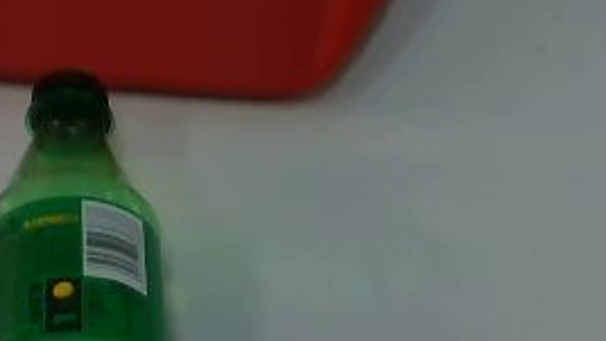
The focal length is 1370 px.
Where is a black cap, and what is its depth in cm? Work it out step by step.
Position in the image: (66, 100)
Edges: (33, 100), (107, 103)
Size in pixels = √((107 − 33)² + (103 − 100)²) = 74 px
Real size ≈ 2.8 cm
Distance from the camera = focal length × real size ÷ size in pixels = 1370 × 2.8 ÷ 74 = 51.8 cm
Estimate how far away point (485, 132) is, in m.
0.562
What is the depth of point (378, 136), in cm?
56.2
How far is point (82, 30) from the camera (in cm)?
60.0
